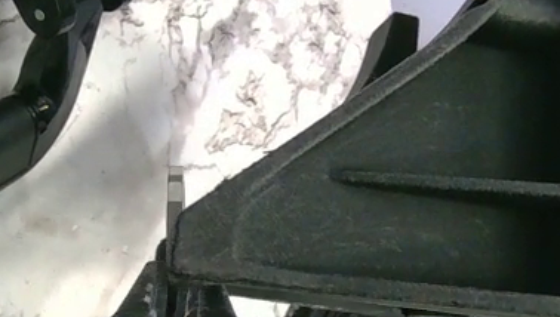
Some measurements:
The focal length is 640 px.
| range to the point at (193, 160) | 292 mm |
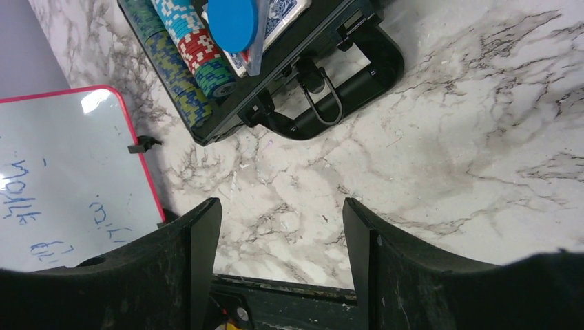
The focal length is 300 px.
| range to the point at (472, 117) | 213 mm |
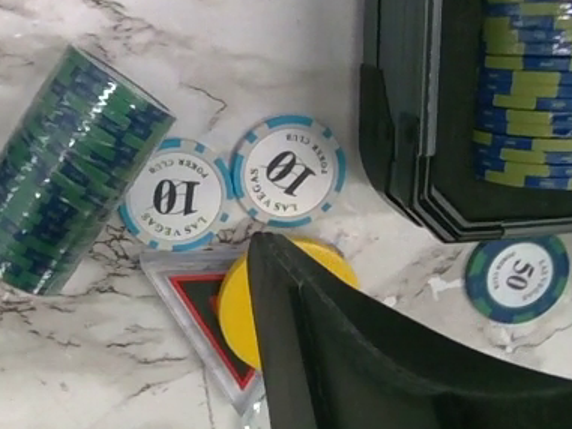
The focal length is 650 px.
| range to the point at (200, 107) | 220 mm |
